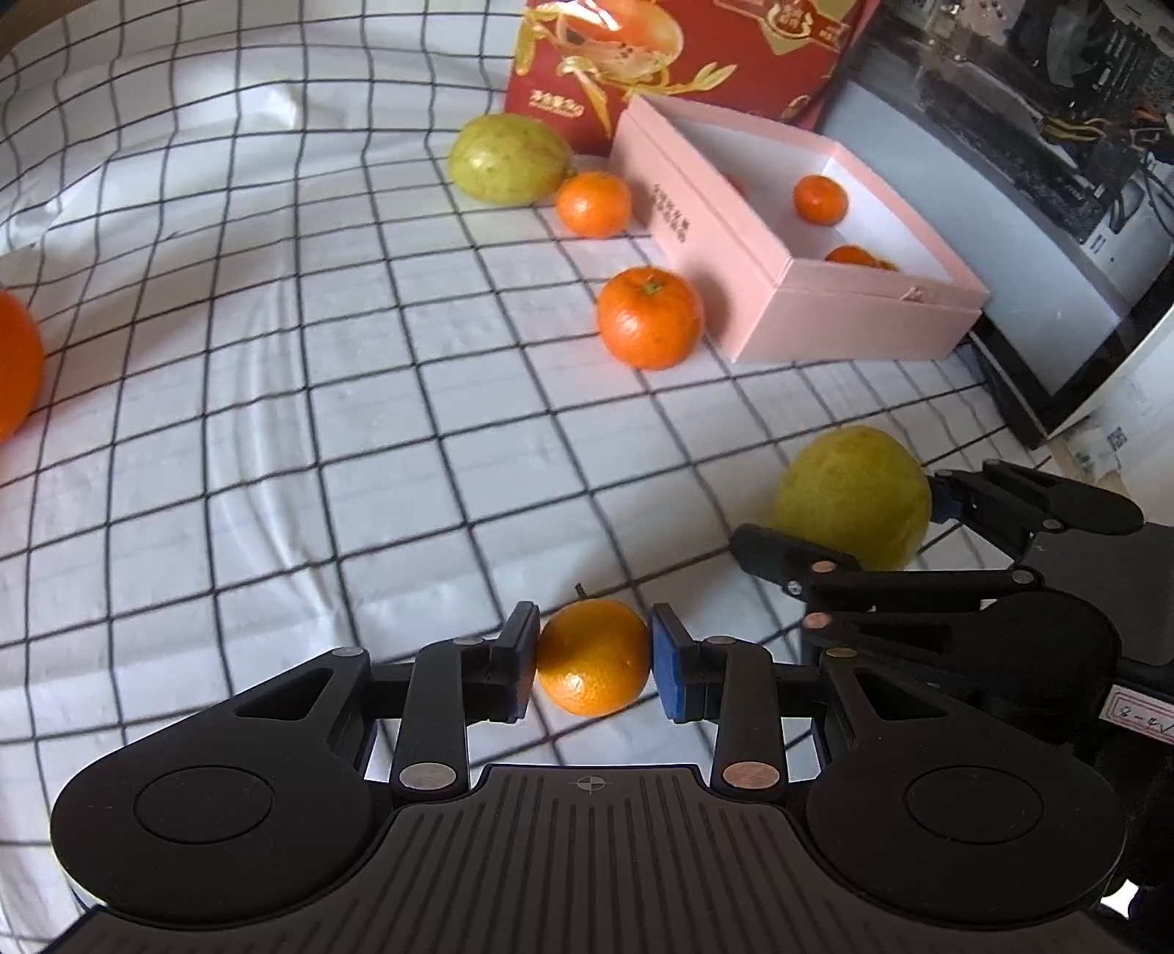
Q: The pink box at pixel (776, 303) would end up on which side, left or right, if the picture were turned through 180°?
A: Left.
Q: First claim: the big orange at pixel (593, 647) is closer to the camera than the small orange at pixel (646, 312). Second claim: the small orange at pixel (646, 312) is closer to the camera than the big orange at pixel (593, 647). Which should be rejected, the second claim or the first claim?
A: The second claim.
